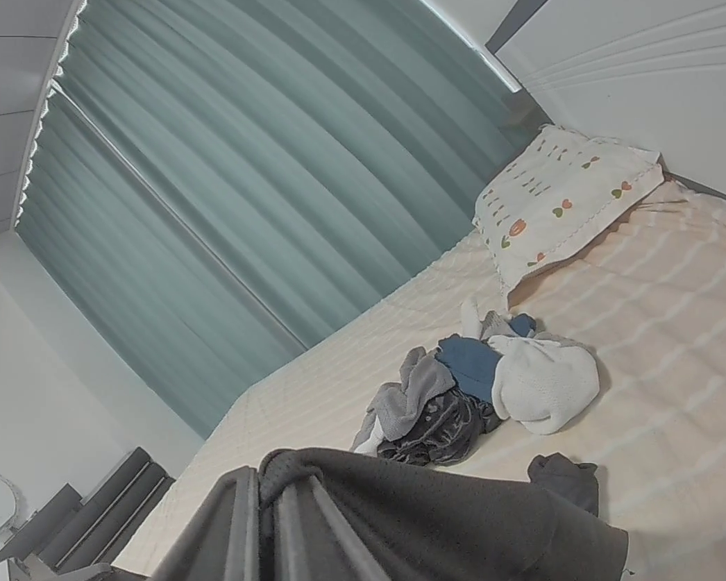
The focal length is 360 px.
the spot at pixel x=521, y=306 distance from viewpoint - 0.76 metres
the spot at pixel x=120, y=162 camera distance - 1.86 metres
closer: the spot at pixel x=245, y=250 or the spot at pixel x=198, y=90 - the spot at pixel x=198, y=90
